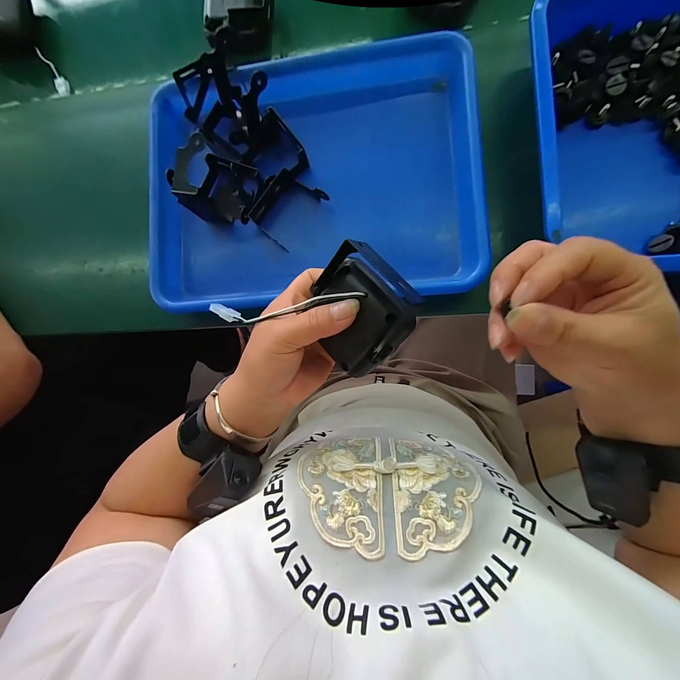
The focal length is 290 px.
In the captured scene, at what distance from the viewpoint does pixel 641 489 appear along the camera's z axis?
0.189 meters

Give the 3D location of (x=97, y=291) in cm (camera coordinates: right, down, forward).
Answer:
(-27.6, -5.5, 32.9)

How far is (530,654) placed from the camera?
0.142 m

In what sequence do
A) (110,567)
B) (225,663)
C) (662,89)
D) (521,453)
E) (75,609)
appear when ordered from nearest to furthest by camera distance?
(225,663) → (75,609) → (110,567) → (662,89) → (521,453)

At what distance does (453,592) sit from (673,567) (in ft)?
0.671

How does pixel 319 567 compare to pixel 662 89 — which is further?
pixel 662 89

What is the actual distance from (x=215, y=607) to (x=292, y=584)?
4.0 cm

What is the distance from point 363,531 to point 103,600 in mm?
150

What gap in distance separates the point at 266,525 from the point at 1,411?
13.59 inches

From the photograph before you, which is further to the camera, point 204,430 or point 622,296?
point 204,430

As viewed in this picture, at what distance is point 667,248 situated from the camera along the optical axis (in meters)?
0.249

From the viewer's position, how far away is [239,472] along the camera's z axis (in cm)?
20.8

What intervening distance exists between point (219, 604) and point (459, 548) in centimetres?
14.0

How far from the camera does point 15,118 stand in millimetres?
370

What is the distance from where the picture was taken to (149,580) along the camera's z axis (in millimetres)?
171

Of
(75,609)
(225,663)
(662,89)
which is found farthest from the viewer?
(662,89)

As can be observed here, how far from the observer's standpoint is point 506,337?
0.167 m

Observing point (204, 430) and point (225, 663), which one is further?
point (204, 430)

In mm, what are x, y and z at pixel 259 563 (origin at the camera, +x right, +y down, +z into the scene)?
(-46, 128, 166)

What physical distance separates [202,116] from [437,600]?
0.434 m

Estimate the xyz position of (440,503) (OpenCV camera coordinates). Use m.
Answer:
(0.068, 0.111, 0.195)

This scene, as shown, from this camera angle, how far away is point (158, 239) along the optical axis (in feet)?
0.982

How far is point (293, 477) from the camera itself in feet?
0.698
